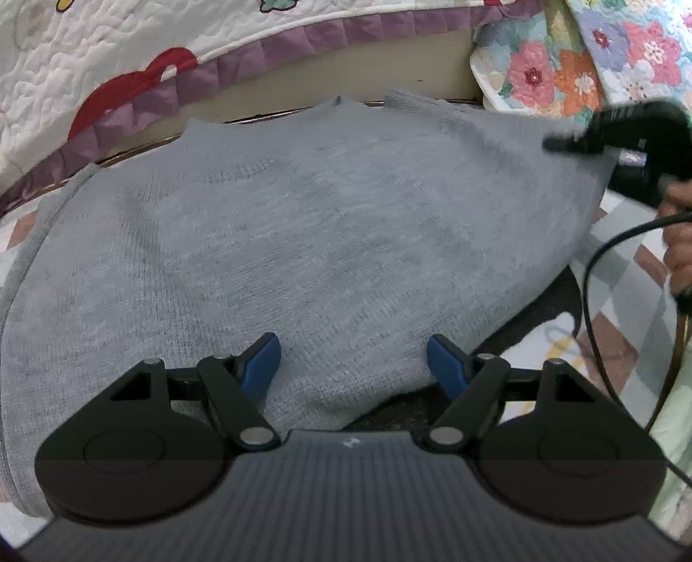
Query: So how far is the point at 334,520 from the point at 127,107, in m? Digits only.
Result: 0.441
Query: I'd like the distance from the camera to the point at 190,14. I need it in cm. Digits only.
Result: 26.2
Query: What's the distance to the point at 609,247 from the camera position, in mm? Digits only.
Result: 253
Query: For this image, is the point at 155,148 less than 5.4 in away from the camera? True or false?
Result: False
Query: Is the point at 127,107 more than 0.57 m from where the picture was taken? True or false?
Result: False
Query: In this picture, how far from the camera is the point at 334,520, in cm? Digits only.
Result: 4.0
